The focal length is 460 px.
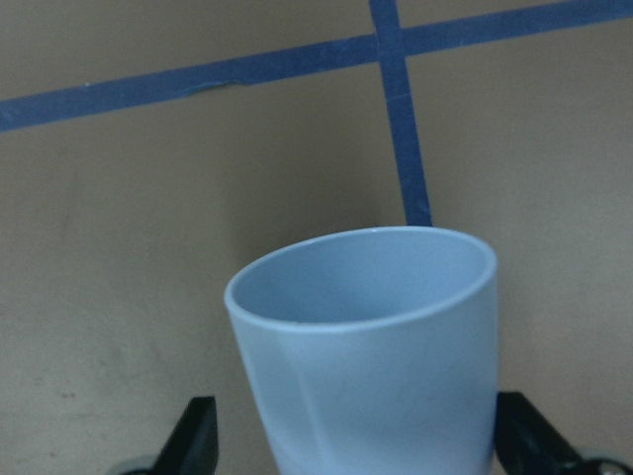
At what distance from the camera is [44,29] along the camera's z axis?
157mm

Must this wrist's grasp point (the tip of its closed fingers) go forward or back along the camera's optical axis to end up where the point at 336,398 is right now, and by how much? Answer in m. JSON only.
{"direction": "back", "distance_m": 0.037}

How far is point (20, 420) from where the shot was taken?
0.569ft

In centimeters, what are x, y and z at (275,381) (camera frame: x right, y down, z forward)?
(-1.2, 4.2, 13.5)

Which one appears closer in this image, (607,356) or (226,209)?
(226,209)

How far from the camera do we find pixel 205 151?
0.552 ft

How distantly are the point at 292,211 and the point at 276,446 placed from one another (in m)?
0.082

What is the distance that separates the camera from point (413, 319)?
125 millimetres

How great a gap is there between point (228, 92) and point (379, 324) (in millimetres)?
100

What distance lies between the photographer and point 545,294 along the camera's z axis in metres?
0.191

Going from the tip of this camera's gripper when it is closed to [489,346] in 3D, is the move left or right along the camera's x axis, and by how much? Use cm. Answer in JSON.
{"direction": "right", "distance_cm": 4.2}

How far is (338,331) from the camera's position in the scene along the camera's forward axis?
122mm

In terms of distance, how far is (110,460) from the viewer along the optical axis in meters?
0.180

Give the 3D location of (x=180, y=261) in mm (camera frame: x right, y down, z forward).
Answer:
(-52, 8, 172)

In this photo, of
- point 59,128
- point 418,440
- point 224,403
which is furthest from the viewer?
point 224,403

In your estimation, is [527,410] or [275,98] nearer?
[527,410]

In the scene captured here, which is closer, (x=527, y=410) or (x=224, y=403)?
(x=527, y=410)

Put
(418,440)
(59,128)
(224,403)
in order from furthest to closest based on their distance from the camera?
(224,403) > (59,128) > (418,440)

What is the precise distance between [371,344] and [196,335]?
83 millimetres

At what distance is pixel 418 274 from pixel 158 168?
0.102 m

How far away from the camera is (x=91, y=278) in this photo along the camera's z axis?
170 mm

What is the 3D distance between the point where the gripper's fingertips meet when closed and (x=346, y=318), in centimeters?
3.0

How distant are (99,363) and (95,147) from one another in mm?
81

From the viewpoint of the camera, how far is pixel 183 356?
178 millimetres

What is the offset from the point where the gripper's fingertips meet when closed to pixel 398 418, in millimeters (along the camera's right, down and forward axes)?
(9, -10, -38)

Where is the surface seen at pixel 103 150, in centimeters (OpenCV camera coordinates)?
(-7.7, -3.2, 16.4)

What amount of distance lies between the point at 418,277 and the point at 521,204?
5.6 cm
